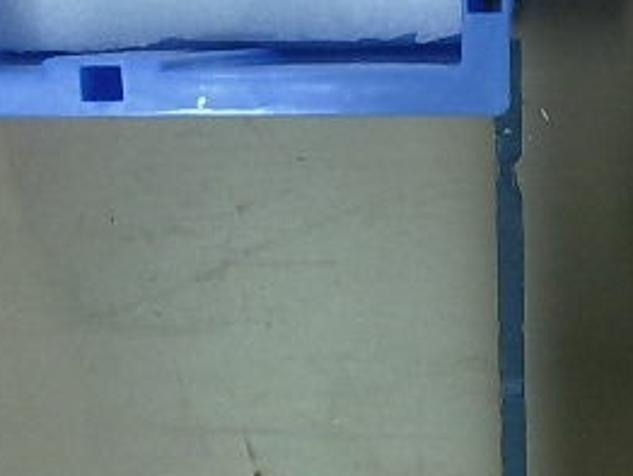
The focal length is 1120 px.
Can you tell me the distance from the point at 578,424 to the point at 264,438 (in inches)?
4.88

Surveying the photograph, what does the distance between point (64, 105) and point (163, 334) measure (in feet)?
0.57

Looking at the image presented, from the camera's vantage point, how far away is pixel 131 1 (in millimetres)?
400

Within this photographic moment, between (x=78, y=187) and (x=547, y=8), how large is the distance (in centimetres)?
18.6

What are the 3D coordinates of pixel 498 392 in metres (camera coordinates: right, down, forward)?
(0.070, 0.060, 0.426)

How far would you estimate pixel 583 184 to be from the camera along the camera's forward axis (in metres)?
0.41

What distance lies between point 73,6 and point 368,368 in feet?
0.54

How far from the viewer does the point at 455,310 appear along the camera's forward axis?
0.42 m

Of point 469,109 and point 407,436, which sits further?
point 407,436

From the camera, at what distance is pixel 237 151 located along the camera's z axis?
0.43 m

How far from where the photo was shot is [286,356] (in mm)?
438

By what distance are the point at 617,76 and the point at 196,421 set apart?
21.0 cm

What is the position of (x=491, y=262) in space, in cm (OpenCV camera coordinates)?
(6.6, 0.9, 41.8)

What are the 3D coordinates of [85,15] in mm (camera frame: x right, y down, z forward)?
(-76, -75, 402)

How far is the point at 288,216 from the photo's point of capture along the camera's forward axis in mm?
428

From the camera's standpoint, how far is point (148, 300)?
17.47 inches

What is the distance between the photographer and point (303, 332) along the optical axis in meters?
0.43

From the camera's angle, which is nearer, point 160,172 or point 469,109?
point 469,109

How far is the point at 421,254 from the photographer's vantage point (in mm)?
422

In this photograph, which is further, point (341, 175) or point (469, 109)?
point (341, 175)
